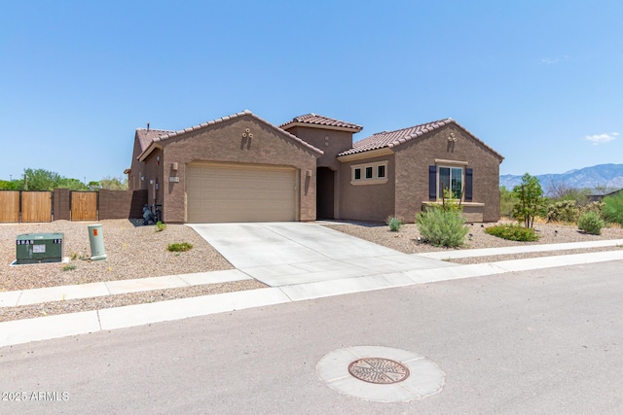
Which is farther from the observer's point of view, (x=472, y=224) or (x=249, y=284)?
(x=472, y=224)

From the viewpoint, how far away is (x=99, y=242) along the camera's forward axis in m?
10.2

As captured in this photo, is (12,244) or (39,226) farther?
(39,226)

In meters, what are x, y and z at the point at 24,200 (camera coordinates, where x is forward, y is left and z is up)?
(19.70, 13.59, 0.32)

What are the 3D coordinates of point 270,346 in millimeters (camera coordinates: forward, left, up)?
(5082, 506, -1702)

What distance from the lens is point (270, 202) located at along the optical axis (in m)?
18.8

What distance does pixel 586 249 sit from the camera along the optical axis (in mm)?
14508

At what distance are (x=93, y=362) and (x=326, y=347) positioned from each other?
103 inches

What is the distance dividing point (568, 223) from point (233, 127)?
20325 millimetres

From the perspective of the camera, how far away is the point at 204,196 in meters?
17.4

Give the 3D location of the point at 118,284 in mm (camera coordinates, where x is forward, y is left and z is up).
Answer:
(8055, 3744, -1490)

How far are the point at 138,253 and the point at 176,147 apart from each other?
21.4ft

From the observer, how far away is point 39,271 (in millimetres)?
8789

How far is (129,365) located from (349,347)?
2.49 meters

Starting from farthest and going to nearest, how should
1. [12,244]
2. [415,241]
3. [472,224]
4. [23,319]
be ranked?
[472,224]
[415,241]
[12,244]
[23,319]

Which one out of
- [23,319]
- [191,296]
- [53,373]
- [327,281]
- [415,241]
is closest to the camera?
[53,373]

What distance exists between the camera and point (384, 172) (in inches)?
762

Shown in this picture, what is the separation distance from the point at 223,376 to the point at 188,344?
1.14 meters

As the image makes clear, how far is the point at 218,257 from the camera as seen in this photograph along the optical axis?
11.0 metres

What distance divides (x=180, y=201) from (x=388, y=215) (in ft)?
29.8

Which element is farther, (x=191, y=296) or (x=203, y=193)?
(x=203, y=193)

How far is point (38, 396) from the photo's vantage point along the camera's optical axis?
12.5ft

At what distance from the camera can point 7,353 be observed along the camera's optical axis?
191 inches
